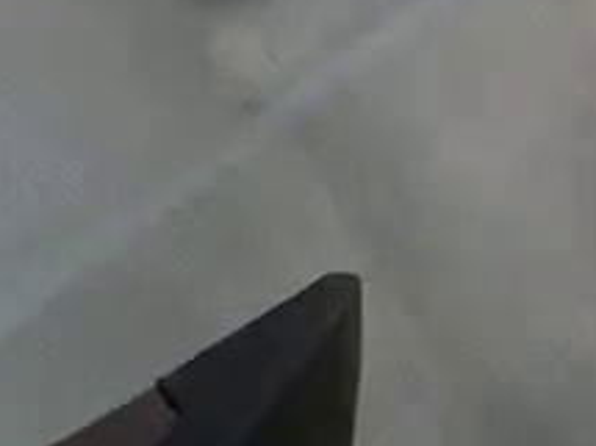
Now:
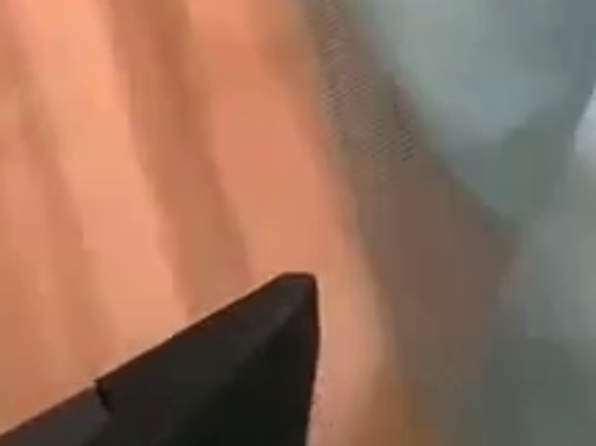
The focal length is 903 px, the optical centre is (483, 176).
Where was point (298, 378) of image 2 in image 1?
on the gripper
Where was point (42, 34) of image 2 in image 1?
out of view
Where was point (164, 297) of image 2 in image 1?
out of view
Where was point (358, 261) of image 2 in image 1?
out of view
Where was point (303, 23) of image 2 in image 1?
out of view
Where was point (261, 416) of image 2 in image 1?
on the gripper
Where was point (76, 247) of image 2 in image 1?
out of view
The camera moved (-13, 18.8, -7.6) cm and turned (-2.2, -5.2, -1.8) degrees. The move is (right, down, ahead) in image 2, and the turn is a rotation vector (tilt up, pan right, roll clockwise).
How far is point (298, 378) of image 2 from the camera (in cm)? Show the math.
Same point in image 1: it moves with the camera, so can't triangulate
Depth ≈ 9.6 cm
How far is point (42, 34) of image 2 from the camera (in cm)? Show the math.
Same point in image 1: out of view, so can't triangulate
Depth ≈ 16.5 cm
